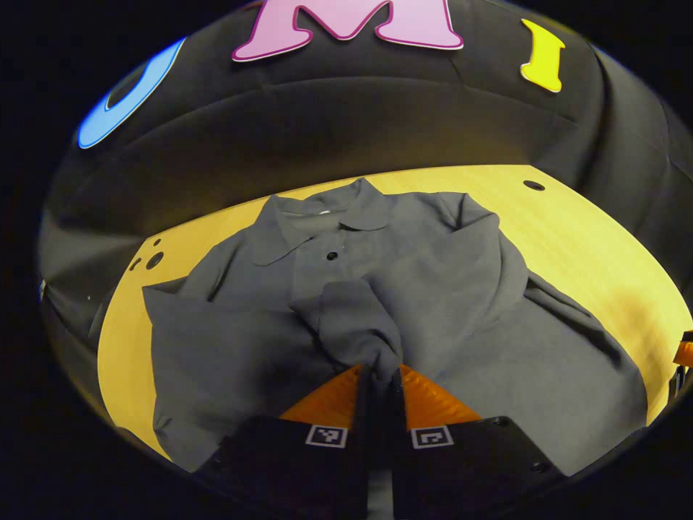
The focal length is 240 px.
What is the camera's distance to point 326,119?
1.056 feet

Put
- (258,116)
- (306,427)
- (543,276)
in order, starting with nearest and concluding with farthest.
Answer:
(306,427)
(543,276)
(258,116)

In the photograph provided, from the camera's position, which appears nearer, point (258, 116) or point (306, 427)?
point (306, 427)

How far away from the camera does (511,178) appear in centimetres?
38.2

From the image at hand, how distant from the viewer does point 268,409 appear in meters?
0.138

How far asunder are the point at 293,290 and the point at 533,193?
1.558 feet

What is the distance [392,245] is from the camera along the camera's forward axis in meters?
0.289

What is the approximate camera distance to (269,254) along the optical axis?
310 millimetres

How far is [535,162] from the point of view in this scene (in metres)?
0.417

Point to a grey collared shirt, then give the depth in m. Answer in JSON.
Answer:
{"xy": [367, 289], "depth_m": 0.207}

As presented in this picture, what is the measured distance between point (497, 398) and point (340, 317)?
151 mm

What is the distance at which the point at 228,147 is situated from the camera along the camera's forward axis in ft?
1.072

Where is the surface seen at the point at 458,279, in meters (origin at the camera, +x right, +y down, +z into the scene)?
(0.104, 0.021, 0.196)

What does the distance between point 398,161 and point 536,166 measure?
41.3 cm

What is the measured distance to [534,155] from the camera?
15.56 inches

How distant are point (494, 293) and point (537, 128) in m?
0.514

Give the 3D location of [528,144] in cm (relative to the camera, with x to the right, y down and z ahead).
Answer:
(42.8, -33.5, 36.5)

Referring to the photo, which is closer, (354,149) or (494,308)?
(494,308)

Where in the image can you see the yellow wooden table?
(592,245)
